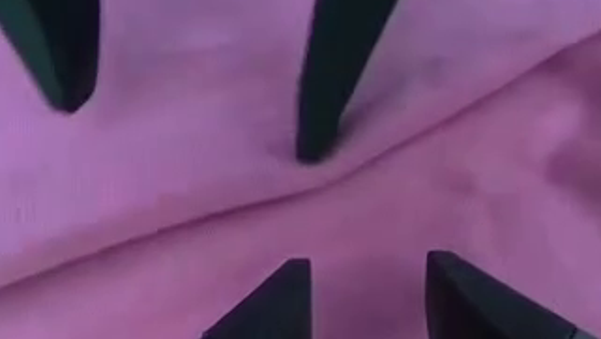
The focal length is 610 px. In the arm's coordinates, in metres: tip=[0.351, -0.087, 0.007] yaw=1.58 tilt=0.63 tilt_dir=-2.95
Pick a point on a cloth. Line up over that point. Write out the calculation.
Cloth: pixel (362, 274)
Where the gripper would land: (372, 289)
Error right in the image ≈ -0.002 m
Error up in the image ≈ 0.003 m
Image right, in the arm's axes = (cos(yaw), sin(yaw)) = (cos(1.58), sin(1.58)) = (-0.009, 1.000)
Image up, in the arm's axes = (-sin(yaw), cos(yaw)) = (-1.000, -0.009)
Move = error right * image right + error up * image up = -0.002 * (-0.009, 1.000) + 0.003 * (-1.000, -0.009) = (-0.003, -0.002) m
Goal = tip + move = (0.351, -0.087) + (-0.003, -0.002) = (0.348, -0.089) m
Distance to move = sqrt((-0.003)^2 + (-0.002)^2) = 0.004 m
Lined up before moving (within 0.02 m)? 0.004 < 0.02, so yes
